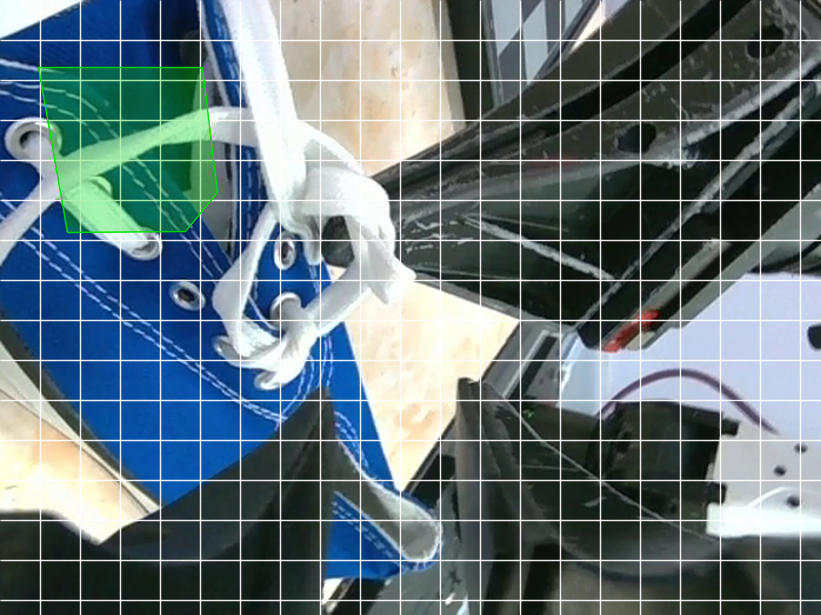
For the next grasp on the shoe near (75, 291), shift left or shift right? Left.
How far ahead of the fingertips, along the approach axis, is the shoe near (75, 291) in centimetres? 2.0cm.
